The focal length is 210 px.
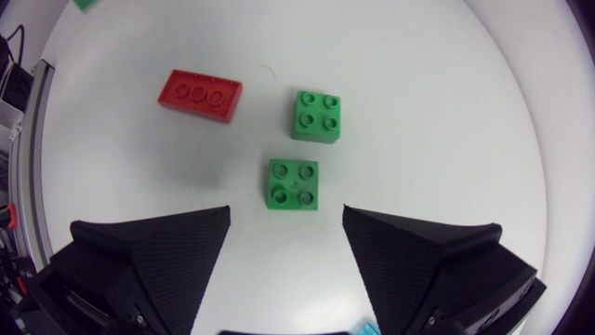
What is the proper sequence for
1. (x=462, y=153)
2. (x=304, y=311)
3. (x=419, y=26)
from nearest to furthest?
(x=304, y=311) → (x=462, y=153) → (x=419, y=26)

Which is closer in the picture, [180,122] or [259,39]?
[180,122]

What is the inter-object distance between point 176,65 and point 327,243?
0.196 metres

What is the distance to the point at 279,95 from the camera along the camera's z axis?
0.162m

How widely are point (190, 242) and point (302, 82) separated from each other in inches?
5.65

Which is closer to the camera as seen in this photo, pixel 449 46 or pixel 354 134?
pixel 354 134

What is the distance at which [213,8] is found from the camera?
17.8cm

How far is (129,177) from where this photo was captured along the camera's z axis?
136 mm

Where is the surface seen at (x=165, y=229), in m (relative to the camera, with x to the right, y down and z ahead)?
(-0.039, 0.023, 0.056)

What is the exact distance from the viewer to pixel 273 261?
0.445ft

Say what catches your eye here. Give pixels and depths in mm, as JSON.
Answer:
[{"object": "small green brick", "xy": [293, 182], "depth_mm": 129}]

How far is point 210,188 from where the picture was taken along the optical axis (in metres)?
0.142

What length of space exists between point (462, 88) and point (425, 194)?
0.161 meters

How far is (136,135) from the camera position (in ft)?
0.471

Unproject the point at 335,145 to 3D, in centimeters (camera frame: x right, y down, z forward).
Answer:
(3.4, -0.8, 15.8)

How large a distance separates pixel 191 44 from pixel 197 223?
0.171 metres

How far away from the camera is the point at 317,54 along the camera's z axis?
6.88 inches

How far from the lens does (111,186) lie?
132 millimetres
